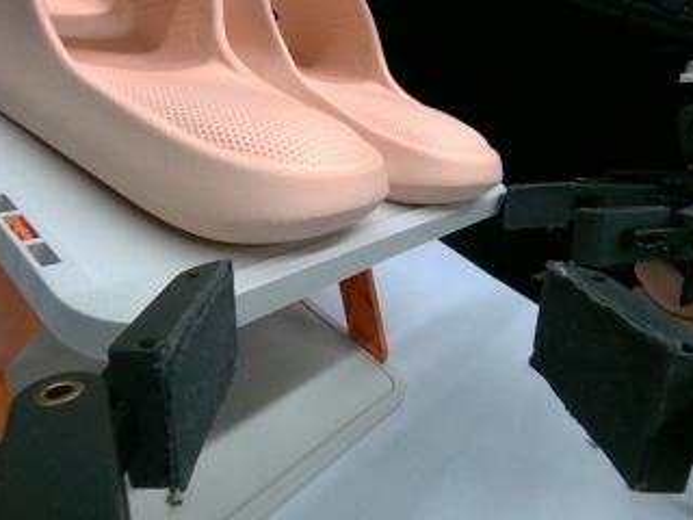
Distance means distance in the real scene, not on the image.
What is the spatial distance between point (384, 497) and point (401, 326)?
0.174 m

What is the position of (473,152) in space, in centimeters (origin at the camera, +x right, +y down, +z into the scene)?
(5.5, -4.7, 20.4)

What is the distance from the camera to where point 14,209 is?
129 millimetres

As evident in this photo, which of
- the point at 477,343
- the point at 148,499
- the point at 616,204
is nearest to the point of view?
the point at 148,499

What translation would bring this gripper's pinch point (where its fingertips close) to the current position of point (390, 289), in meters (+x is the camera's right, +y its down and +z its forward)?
(0.036, 0.022, 0.366)

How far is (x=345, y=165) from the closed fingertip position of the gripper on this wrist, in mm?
47

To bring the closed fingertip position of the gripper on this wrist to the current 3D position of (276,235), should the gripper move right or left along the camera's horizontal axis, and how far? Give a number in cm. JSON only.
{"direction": "left", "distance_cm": 3.0}

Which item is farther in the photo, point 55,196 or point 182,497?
point 182,497

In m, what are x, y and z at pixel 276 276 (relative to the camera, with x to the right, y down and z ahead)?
(-0.020, 0.005, 0.135)

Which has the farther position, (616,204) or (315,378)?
(315,378)

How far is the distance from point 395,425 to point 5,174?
10.84 inches

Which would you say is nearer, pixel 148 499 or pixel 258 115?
pixel 258 115

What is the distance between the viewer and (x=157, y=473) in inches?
2.68

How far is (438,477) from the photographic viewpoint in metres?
0.306

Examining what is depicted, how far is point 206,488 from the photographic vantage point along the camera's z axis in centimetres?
24.7

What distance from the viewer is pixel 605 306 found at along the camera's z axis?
0.079 meters

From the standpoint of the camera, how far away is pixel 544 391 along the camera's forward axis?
1.357ft

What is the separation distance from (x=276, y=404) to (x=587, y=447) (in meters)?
0.251

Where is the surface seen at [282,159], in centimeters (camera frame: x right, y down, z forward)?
(-1.8, -2.8, 13.2)

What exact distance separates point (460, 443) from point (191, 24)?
0.309 meters

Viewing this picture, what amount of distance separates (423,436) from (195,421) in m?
0.285

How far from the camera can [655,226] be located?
8.00 inches

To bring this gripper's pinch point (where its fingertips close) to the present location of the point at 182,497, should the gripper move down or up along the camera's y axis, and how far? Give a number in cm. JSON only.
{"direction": "down", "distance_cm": 11.4}

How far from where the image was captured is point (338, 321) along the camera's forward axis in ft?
1.347

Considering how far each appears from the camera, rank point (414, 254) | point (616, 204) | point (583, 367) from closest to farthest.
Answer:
1. point (583, 367)
2. point (616, 204)
3. point (414, 254)

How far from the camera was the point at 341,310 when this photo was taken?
42.5 cm

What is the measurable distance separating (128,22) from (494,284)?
1.476ft
